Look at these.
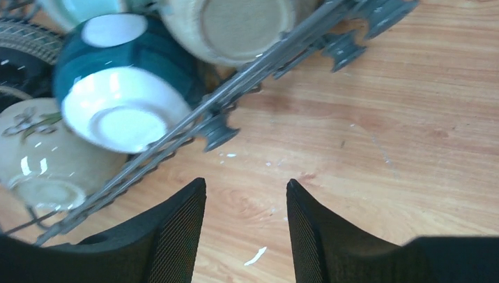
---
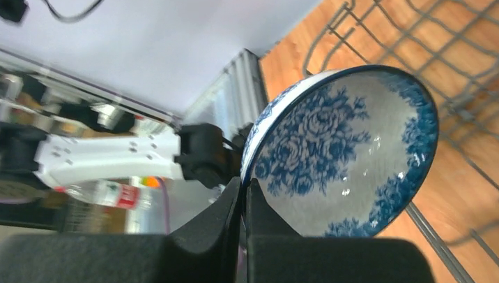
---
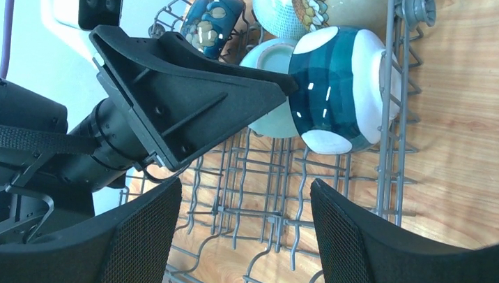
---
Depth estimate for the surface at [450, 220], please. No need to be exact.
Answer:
0.25 m
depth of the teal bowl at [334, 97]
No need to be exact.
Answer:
0.23 m
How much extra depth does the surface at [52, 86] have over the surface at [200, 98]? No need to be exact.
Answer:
0.44 m
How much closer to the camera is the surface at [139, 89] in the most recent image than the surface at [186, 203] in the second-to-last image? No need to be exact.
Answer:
0.49 m
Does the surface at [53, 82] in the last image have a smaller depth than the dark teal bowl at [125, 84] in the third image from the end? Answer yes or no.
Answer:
no
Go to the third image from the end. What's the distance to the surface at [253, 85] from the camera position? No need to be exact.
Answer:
0.20 m
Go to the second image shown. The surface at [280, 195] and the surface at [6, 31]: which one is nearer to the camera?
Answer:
the surface at [280, 195]
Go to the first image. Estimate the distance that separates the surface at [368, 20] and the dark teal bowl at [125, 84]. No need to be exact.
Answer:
0.15 m
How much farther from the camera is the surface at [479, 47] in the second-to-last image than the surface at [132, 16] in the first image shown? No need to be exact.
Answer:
0.10 m
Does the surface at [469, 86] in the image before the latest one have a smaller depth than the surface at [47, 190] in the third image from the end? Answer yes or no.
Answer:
no
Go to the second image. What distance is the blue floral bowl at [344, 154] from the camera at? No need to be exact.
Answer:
0.18 m
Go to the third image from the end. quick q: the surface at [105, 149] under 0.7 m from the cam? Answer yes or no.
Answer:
yes
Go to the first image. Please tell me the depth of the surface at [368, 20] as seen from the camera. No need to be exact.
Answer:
0.15 m
